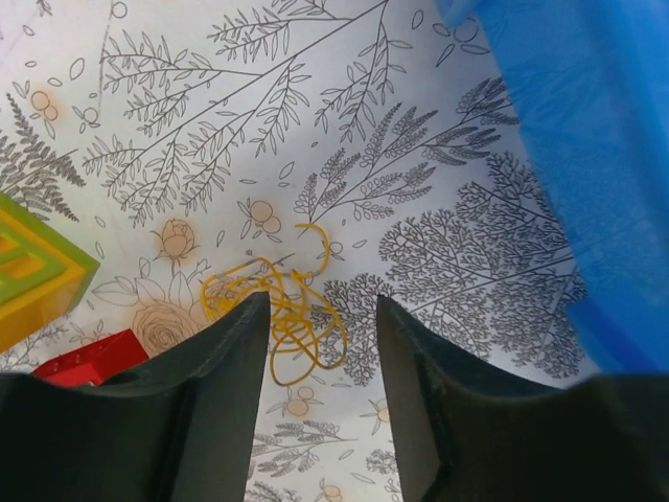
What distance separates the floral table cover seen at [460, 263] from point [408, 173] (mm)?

45 mm

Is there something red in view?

Yes, on the left.

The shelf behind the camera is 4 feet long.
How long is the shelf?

The shelf is 4 feet long.

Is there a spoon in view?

No, there is no spoon in view.

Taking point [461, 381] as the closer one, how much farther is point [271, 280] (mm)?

120 mm

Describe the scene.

Two dark gripper fingers reach over a pale surface printed with dark leafy sprigs and small flowers. A tangle of thin orange-yellow strands lies near the fingertips. A large blue object is on the right, with a yellow-green object and a red block-like object on the left.

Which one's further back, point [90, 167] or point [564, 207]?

point [90, 167]

